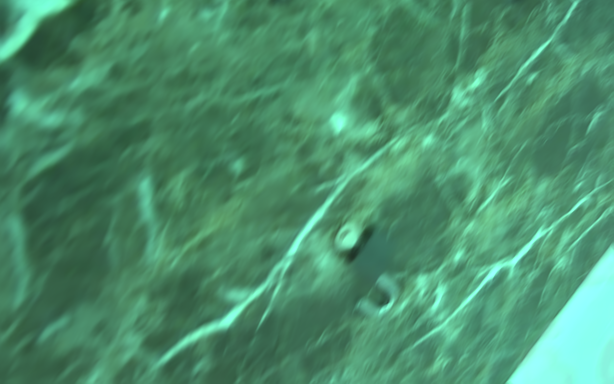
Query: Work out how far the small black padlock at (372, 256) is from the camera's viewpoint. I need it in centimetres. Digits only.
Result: 27.1
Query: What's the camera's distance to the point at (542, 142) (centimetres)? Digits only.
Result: 32.6
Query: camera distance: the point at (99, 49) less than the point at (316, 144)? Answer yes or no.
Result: yes
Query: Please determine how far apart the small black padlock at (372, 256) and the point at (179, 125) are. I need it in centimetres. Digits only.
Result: 14.4
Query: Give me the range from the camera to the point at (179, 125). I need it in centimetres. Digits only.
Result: 22.6
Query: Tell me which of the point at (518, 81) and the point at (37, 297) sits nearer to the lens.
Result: point at (37, 297)
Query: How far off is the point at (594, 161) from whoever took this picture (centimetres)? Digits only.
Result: 36.3
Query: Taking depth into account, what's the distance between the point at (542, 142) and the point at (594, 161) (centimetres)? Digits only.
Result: 10.1
